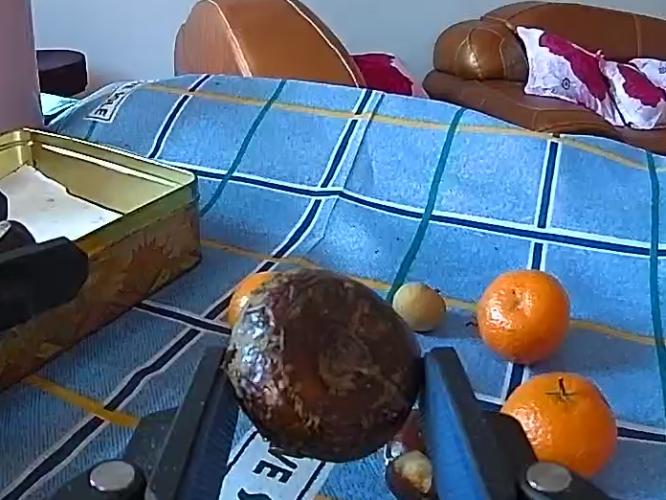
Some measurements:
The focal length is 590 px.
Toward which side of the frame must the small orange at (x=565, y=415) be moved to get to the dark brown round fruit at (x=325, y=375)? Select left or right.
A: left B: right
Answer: A
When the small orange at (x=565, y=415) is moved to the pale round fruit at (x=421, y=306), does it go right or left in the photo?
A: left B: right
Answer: A
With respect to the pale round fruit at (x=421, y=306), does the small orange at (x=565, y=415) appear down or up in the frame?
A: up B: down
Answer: B
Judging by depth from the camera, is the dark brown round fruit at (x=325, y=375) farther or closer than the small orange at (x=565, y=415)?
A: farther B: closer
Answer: B
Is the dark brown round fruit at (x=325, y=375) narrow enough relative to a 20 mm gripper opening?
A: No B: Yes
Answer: A
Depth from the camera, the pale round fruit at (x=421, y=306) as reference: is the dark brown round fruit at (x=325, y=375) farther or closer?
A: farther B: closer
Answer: B
